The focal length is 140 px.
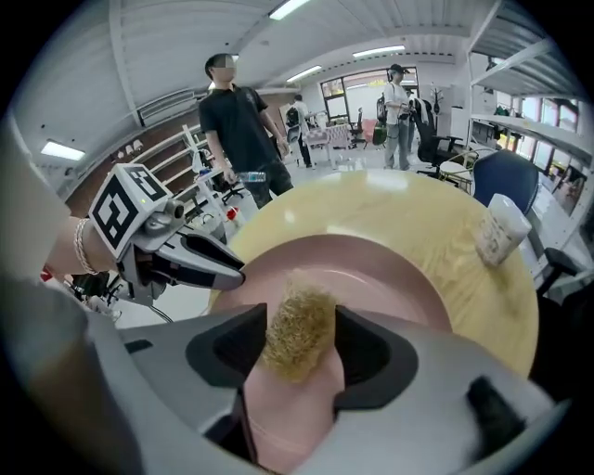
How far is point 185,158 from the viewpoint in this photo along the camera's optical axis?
9.291 ft

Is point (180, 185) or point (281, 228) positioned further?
point (180, 185)

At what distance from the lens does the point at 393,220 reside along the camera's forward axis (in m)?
0.21

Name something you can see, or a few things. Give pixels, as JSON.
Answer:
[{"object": "sponge", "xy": [299, 333]}]

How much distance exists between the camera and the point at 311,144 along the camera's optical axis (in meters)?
2.49

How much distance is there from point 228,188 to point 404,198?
10.057 feet

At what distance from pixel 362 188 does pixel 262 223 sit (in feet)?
0.82

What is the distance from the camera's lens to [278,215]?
12.62 inches

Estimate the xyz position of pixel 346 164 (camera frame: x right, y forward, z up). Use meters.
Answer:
(1.024, 2.814, 1.599)

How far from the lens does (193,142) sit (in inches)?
97.31

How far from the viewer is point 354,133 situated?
4.29 m

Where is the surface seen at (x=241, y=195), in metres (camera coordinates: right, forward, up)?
(-1.211, 2.698, 0.857)

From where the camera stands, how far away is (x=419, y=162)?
6.996ft

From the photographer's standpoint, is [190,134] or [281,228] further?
[190,134]

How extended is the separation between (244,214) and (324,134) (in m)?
2.01

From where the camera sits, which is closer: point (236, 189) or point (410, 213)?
point (410, 213)

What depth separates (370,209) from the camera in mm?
247
